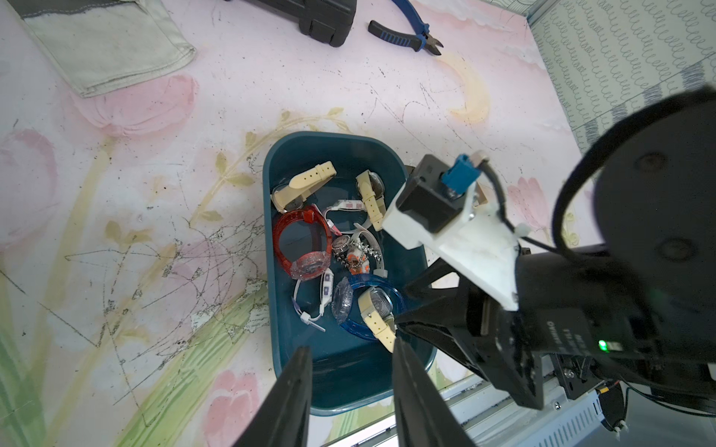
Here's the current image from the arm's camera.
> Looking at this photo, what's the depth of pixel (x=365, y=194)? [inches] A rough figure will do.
about 12 inches
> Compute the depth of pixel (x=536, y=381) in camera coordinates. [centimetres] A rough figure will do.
about 16 centimetres
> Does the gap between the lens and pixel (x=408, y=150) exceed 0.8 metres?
no
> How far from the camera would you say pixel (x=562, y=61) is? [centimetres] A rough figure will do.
about 69 centimetres
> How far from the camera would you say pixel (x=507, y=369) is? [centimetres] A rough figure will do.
about 14 centimetres
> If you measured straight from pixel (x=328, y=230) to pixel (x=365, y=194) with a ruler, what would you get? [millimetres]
about 67 millimetres
